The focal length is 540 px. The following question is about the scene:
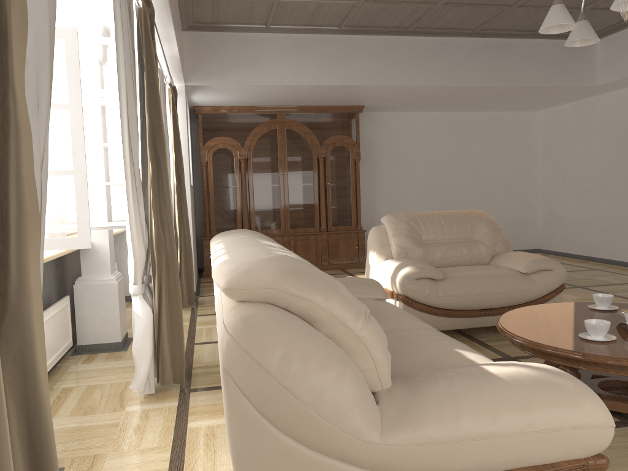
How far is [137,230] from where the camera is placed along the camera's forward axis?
9.17ft

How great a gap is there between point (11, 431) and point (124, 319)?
3.45m

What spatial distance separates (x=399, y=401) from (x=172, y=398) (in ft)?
6.16

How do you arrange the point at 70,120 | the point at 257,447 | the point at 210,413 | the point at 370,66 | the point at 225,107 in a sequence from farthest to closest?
the point at 225,107
the point at 370,66
the point at 210,413
the point at 70,120
the point at 257,447

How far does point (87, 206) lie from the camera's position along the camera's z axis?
2290 millimetres

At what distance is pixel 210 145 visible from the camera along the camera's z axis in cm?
731

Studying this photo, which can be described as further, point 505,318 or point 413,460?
point 505,318

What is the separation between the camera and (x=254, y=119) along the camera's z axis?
7.41 m

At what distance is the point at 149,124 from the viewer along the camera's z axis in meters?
2.93

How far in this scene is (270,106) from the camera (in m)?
7.38

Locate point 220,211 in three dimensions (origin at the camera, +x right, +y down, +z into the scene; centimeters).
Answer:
(-127, -32, 740)

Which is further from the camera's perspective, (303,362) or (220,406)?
(220,406)

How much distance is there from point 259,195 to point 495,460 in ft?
20.8

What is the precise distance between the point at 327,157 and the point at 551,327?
5.32 metres

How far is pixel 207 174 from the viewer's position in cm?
738

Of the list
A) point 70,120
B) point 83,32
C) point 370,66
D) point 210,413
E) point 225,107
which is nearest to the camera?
point 70,120

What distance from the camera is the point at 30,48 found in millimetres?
1137

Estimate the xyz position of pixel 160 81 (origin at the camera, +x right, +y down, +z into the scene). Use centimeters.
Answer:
(-132, -133, 469)

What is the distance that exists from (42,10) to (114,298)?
3012mm

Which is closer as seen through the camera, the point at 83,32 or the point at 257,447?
the point at 257,447

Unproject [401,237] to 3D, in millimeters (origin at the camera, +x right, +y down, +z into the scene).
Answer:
(697, 17, 4339)

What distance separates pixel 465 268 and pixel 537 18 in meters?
3.45

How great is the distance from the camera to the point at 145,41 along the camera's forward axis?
290 cm
